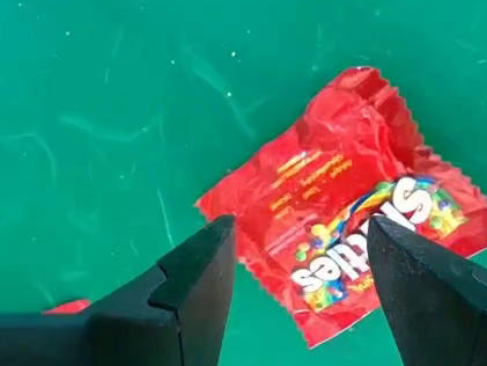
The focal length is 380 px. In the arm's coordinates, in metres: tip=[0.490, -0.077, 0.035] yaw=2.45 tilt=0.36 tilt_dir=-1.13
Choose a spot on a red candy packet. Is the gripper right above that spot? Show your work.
Red candy packet: at (351, 168)
Spot straight below the gripper: (327, 213)
Offset right in the picture ≈ 0.007 m
Offset up in the picture ≈ 0.016 m
Picture right, in the arm's axes = (cos(yaw), sin(yaw)) = (cos(2.45), sin(2.45)) = (-0.770, 0.638)
Picture up, in the arm's axes = (-sin(yaw), cos(yaw)) = (-0.638, -0.770)
Move = offset right × picture right + offset up × picture up = 0.007 × (-0.770, 0.638) + 0.016 × (-0.638, -0.770) = (-0.016, -0.008) m
Target = tip + move = (0.490, -0.077) + (-0.016, -0.008) = (0.474, -0.085) m
Distance to move = √((-0.016)² + (-0.008)²) = 0.018 m
Lined up (within 0.02 m)? 0.018 < 0.02, so yes
